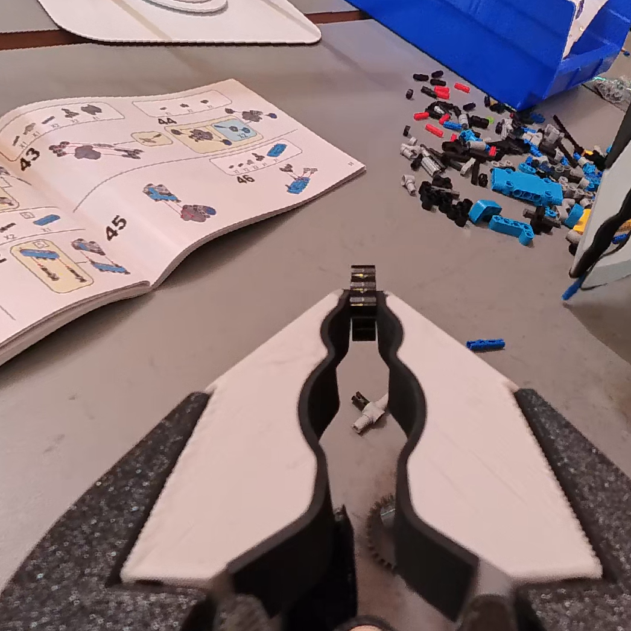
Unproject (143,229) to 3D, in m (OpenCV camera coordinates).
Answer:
(-0.080, -0.040, 0.249)

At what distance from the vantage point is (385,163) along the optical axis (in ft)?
1.195

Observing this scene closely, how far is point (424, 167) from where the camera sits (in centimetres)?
36.8

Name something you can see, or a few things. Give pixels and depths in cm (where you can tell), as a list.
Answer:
- open instruction booklet (43, 214): 24.2 cm
- grey table (105, 452)

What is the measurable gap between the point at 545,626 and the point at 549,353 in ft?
0.802

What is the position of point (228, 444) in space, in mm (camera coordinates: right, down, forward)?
(-14, 22, 83)

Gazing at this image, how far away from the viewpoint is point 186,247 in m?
0.243

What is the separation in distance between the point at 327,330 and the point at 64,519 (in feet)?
0.209

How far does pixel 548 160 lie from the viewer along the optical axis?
42.1 centimetres

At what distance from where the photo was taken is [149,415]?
7.90 inches

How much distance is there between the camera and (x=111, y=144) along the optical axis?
28.0 centimetres

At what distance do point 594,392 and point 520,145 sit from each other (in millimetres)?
263

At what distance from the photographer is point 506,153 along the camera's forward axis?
0.420 metres

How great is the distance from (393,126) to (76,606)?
0.401 m

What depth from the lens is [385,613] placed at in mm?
167
